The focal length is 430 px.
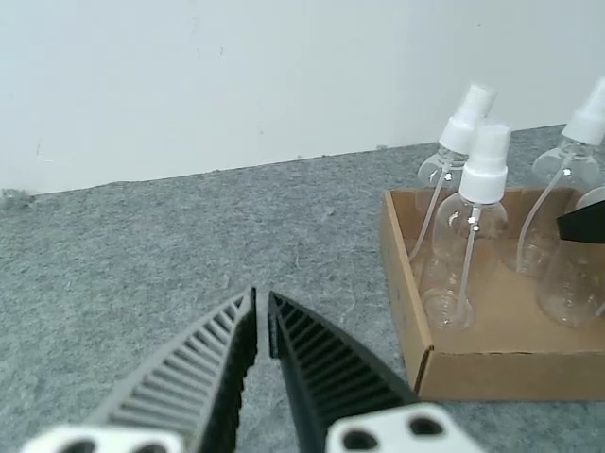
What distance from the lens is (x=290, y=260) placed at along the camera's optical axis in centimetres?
36.0

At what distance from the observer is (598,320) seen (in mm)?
295

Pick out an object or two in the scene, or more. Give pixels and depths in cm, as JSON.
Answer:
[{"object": "white wall", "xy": [237, 76], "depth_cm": 43.0}]

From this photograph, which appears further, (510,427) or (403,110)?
(403,110)

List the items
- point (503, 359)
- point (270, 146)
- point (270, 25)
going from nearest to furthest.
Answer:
point (503, 359) → point (270, 25) → point (270, 146)

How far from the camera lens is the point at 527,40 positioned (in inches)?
18.35

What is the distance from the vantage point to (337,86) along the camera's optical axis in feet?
1.496

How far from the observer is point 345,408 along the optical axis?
3.23 inches

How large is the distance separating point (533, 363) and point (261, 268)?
0.670ft

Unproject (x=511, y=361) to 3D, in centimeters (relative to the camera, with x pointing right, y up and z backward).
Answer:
(11.1, -7.1, -22.6)

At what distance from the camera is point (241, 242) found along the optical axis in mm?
380

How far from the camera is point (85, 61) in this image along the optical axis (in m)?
0.394

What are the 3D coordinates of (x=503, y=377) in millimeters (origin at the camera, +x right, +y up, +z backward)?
(111, -83, -235)

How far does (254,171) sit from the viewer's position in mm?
480

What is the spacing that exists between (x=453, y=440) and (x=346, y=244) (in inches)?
11.97

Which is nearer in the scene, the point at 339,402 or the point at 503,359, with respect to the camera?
the point at 339,402

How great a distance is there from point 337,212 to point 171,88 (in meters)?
0.206

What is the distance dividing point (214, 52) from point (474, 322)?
332 mm
